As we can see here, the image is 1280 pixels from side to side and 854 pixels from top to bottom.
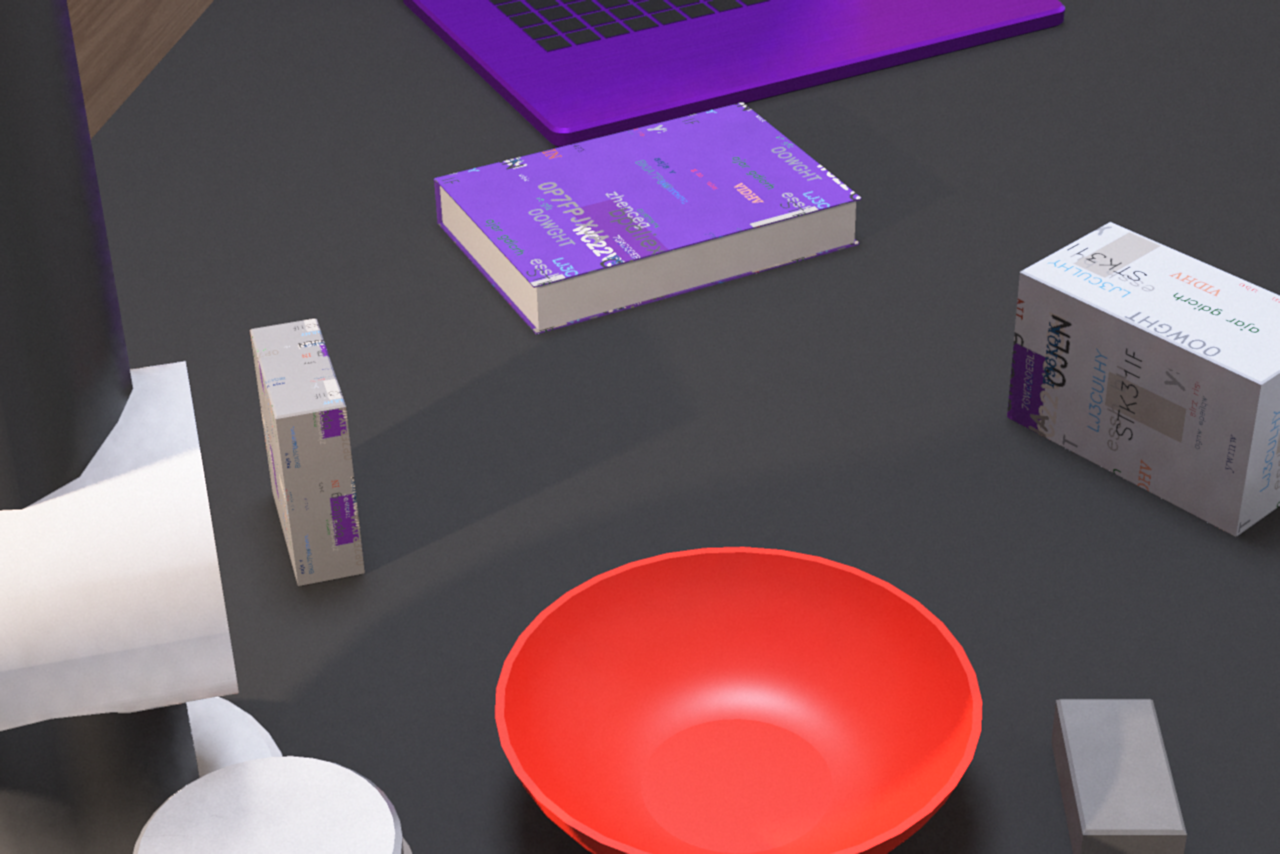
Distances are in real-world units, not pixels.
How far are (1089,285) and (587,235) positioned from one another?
26.1cm

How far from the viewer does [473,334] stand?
1.054 metres

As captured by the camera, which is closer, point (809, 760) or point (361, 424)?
point (809, 760)

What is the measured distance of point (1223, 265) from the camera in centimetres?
109.4

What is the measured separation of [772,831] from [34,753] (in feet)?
0.832

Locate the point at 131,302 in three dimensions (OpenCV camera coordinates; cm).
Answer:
(-24.9, -6.1, 108.4)

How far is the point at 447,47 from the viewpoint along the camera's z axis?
1321mm

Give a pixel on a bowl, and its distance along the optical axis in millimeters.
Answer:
[738, 708], 825 millimeters

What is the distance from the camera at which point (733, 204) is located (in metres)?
1.099

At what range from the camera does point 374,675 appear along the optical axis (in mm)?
851

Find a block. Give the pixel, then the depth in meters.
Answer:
(1116, 778), 0.765 meters

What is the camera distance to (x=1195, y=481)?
91.6cm

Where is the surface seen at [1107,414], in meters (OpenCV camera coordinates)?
(0.198, -0.005, 0.939)

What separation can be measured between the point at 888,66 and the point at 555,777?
2.068 feet

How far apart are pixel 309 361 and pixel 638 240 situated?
23.9cm

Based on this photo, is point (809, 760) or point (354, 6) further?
point (354, 6)

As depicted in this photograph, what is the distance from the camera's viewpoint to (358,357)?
103.9cm

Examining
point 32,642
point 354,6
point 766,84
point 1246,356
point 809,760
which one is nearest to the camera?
point 32,642

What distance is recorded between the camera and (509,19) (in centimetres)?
132.3
